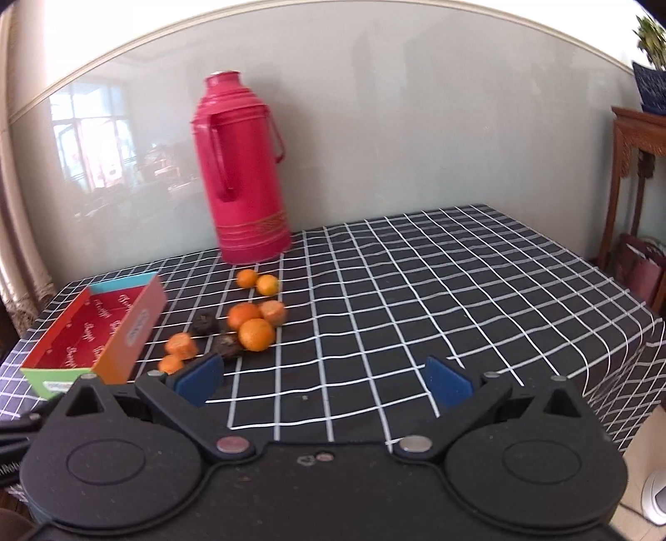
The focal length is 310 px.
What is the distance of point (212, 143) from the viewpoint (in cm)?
42.9

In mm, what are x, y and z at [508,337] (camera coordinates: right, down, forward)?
(202, 62, 297)

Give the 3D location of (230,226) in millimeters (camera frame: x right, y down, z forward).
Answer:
(-170, -100, 534)

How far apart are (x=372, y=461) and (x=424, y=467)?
0.010m

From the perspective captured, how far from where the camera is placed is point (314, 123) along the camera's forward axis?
59.2 centimetres

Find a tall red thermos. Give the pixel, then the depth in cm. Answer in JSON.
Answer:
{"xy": [243, 171], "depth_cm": 48.7}

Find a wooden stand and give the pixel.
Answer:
(616,166)

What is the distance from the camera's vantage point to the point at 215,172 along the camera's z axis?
45.6cm

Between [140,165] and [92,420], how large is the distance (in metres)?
0.709

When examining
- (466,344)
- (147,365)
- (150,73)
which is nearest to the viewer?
(466,344)

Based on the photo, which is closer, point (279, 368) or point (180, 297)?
point (279, 368)

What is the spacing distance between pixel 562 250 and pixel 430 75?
47.0 centimetres

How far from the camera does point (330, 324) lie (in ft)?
1.221

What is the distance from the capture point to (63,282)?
0.657m

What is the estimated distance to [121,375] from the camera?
0.303m

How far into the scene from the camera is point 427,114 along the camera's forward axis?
1.978 ft

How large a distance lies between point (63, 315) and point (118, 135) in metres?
0.433

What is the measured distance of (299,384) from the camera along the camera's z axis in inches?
11.53

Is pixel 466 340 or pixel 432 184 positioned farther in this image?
pixel 432 184
